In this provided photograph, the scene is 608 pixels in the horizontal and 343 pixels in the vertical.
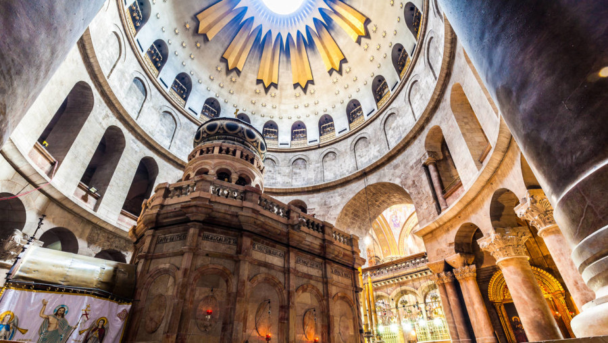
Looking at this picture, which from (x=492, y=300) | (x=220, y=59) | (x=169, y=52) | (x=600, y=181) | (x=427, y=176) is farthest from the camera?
(x=220, y=59)

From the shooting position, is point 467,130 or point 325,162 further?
point 325,162

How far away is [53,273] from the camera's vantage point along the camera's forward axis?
6.41 m

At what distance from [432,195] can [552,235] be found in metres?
6.83

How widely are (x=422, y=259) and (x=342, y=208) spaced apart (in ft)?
19.4

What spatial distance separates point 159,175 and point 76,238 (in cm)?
612

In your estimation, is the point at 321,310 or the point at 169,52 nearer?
the point at 321,310

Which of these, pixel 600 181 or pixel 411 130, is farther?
pixel 411 130

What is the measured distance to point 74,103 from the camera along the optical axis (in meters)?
14.2

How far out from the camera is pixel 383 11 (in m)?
21.2

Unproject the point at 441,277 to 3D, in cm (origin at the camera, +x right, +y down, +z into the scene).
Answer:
(639, 490, 1342)

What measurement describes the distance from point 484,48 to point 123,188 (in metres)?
17.1

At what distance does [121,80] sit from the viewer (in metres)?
16.5

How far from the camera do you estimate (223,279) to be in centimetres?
748

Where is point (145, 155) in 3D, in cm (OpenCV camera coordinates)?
(-942, -96, 1717)

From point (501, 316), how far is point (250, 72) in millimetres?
24937

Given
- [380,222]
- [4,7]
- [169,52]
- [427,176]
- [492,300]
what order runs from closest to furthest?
1. [4,7]
2. [492,300]
3. [427,176]
4. [169,52]
5. [380,222]

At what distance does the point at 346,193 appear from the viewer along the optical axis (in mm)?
20641

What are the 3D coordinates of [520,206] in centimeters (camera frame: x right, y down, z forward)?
(665, 108, 887)

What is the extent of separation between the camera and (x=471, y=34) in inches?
83.8

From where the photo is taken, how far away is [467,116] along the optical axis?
13.2 m

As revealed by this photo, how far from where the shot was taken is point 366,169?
19.9 m

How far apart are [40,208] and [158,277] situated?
24.6 ft
